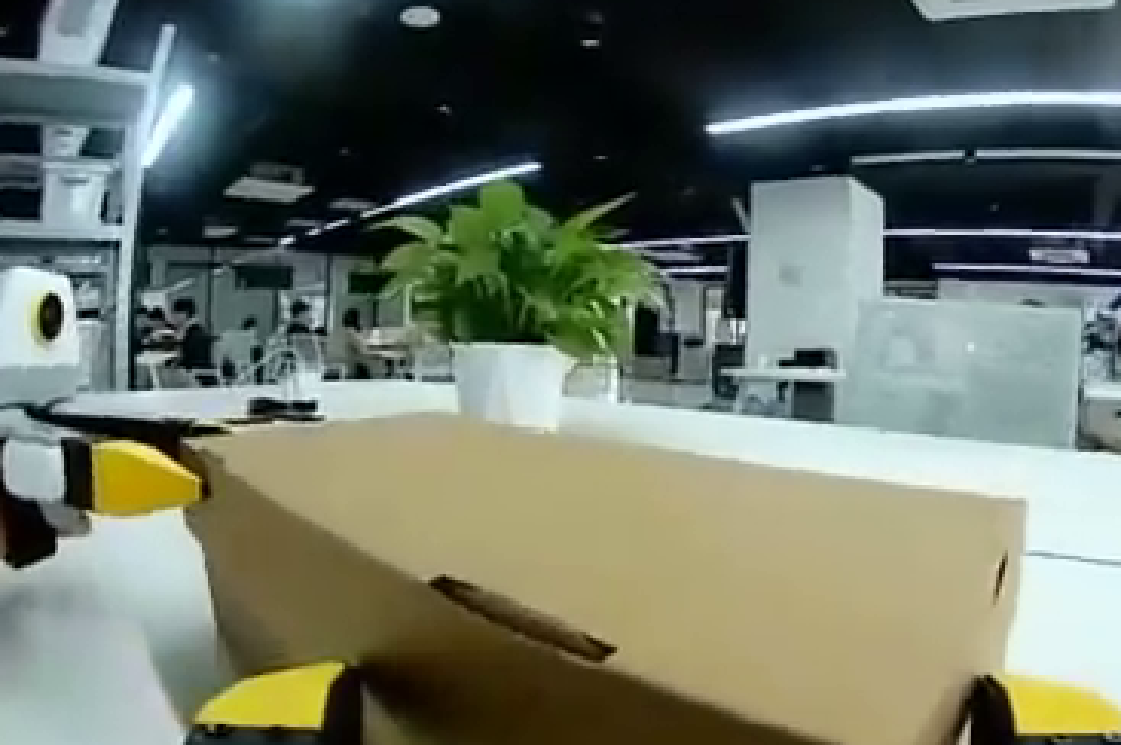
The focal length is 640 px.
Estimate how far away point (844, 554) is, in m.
0.128
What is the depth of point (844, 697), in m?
0.076
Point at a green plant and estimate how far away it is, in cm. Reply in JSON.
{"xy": [508, 273], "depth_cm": 76.0}
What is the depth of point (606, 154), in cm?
491.9
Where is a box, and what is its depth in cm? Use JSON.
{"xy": [670, 679], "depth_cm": 8.1}
